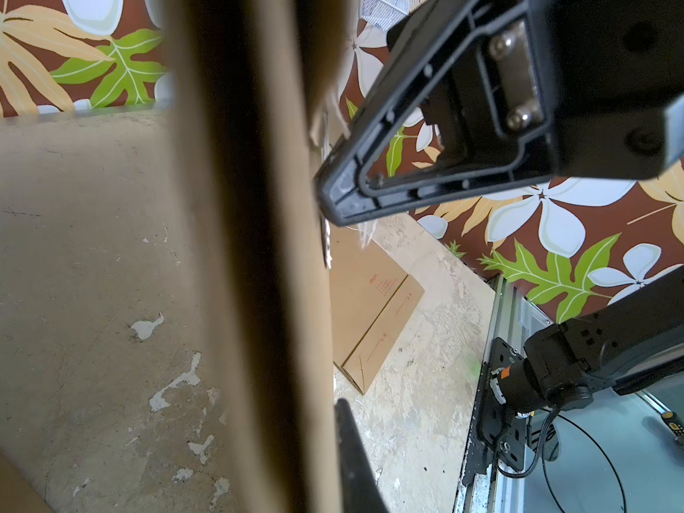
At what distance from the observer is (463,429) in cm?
41.4

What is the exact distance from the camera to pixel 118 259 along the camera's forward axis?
331 mm

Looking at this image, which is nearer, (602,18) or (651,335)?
(602,18)

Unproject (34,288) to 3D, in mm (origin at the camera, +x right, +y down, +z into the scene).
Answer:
(-301, 29, 278)

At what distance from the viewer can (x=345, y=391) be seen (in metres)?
0.37

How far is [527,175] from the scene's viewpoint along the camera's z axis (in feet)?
0.33

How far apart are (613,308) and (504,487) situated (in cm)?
24.9

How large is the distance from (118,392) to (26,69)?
0.43 metres

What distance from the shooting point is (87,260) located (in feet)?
1.03

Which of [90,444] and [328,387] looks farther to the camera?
[90,444]

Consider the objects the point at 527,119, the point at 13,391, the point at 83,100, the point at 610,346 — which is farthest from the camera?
the point at 83,100

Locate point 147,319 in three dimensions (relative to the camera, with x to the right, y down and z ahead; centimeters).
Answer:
(-20.8, 6.3, 30.8)

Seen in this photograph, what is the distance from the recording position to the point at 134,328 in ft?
0.98

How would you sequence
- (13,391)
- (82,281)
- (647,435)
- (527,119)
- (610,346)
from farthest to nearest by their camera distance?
(647,435)
(610,346)
(82,281)
(13,391)
(527,119)

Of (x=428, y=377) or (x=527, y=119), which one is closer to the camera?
(x=527, y=119)

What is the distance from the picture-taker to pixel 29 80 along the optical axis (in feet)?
1.26

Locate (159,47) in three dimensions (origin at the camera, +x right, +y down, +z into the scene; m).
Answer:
(-0.318, -0.341, 0.495)

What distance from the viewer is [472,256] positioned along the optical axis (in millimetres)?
733

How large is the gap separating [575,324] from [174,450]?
18.45 inches

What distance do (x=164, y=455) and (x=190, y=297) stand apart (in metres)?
0.15

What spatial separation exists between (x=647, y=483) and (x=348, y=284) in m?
0.60

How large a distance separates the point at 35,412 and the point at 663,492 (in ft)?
2.89

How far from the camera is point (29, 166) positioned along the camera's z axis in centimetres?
34.4
